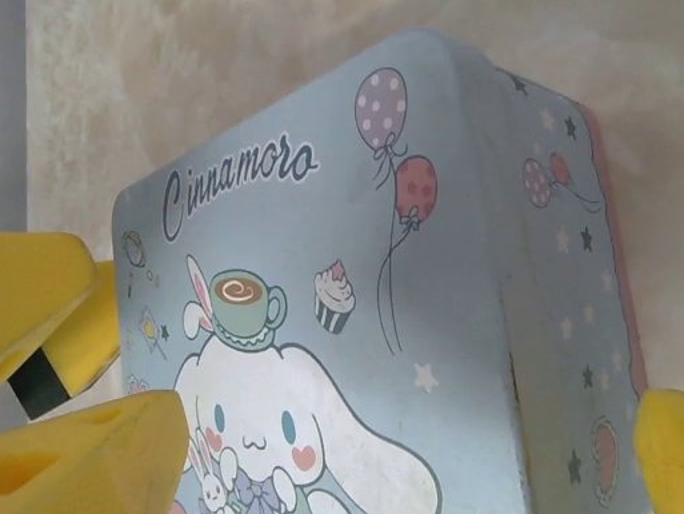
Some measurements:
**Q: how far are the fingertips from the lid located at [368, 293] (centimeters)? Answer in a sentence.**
The distance separating the lid located at [368, 293] from the fingertips is 2.7 cm.

